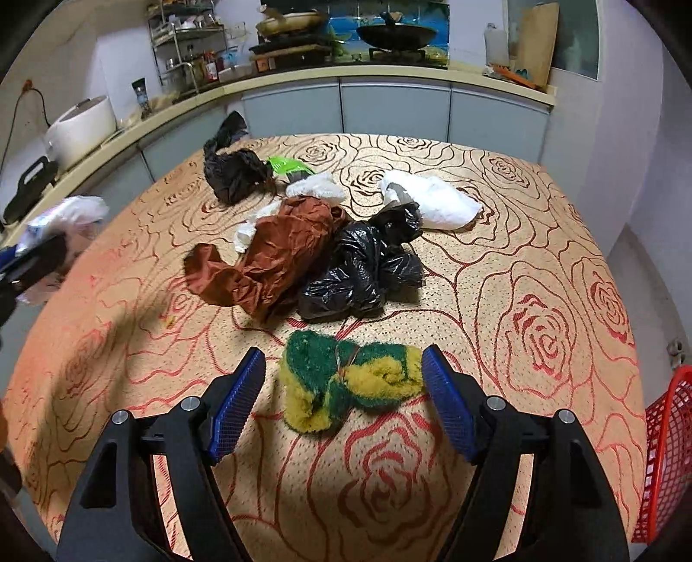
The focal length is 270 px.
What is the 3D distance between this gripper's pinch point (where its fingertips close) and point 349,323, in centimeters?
2.9

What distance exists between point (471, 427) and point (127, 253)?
34.0 cm

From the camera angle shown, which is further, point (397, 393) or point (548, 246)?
point (548, 246)

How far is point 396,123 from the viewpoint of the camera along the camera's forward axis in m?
0.76

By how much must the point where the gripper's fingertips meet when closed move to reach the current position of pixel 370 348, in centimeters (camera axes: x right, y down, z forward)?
(1.1, -0.7, -1.0)

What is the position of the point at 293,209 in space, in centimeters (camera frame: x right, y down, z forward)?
(-3.2, -4.8, 16.5)

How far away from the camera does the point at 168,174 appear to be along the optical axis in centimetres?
38.3

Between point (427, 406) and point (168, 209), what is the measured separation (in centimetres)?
35.4

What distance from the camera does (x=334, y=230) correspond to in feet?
0.51

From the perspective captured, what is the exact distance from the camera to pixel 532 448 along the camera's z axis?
2.21 inches

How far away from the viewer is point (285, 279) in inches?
5.40

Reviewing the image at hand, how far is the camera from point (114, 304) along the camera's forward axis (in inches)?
7.09

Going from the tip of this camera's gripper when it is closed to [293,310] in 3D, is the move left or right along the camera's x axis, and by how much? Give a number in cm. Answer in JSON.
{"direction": "left", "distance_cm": 3.2}

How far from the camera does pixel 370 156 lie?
31.7 cm

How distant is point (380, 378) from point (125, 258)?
0.972 feet

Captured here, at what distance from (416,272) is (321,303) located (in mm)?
56

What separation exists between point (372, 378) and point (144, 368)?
0.15 metres

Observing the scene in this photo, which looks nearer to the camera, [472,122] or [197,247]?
[197,247]

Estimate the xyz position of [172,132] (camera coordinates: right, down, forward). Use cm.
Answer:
(-49.5, -43.9, 55.7)

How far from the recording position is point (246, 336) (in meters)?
0.15

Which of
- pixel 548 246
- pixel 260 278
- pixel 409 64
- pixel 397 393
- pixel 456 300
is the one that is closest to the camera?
pixel 397 393

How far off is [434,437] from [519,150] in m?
1.01

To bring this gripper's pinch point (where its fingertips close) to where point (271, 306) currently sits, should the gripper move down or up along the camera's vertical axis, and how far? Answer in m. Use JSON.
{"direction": "up", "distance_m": 0.024}

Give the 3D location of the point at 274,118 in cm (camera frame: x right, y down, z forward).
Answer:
(-24.9, -59.6, 79.9)

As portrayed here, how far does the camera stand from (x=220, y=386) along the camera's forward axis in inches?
3.30

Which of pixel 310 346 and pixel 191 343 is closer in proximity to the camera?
pixel 310 346

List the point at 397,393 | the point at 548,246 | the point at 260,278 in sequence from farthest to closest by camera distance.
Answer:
the point at 548,246 > the point at 260,278 > the point at 397,393
